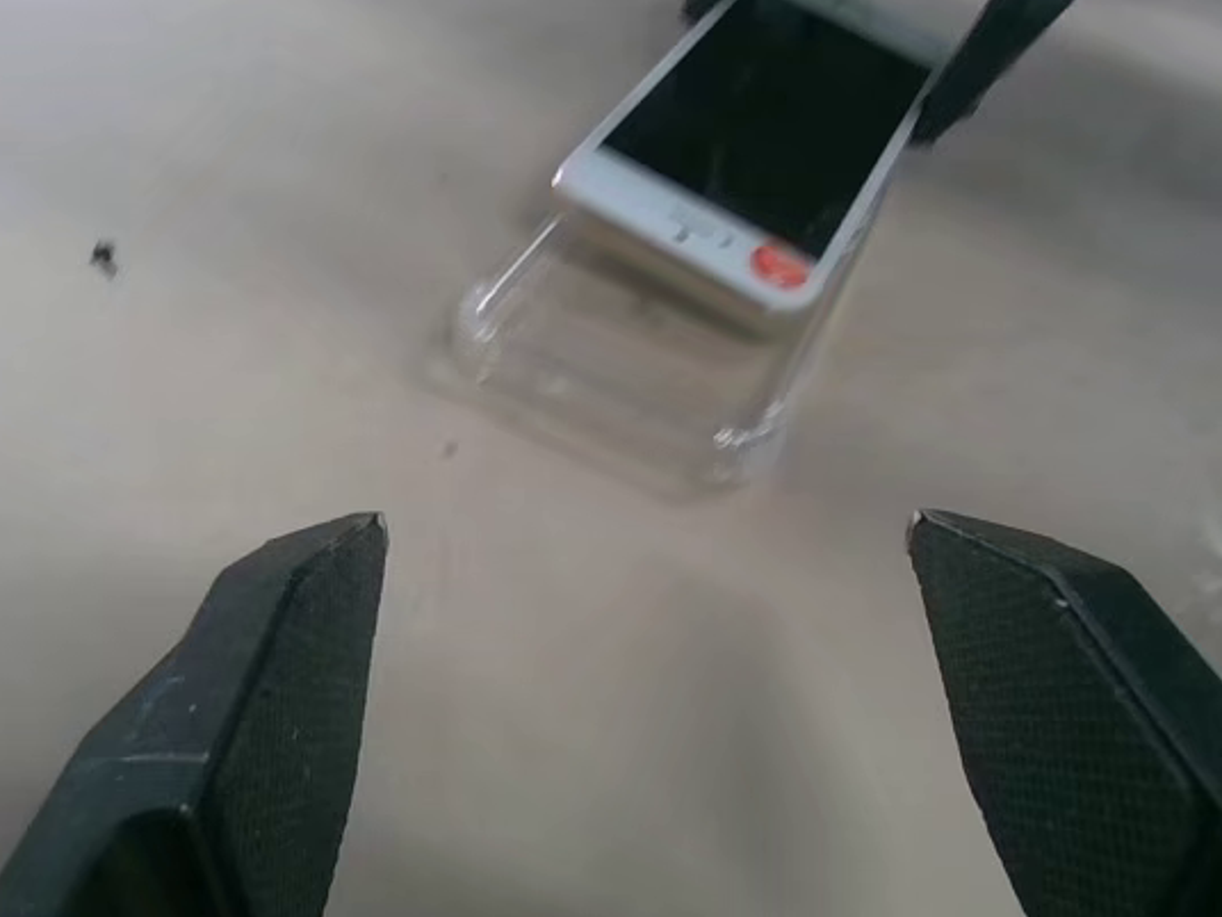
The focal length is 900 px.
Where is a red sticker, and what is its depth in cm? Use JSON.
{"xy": [783, 268], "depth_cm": 17.3}
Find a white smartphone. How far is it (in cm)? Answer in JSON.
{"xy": [737, 206], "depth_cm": 18.1}
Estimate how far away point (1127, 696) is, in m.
0.063
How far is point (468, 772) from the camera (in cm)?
10.9
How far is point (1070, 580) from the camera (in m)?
0.073
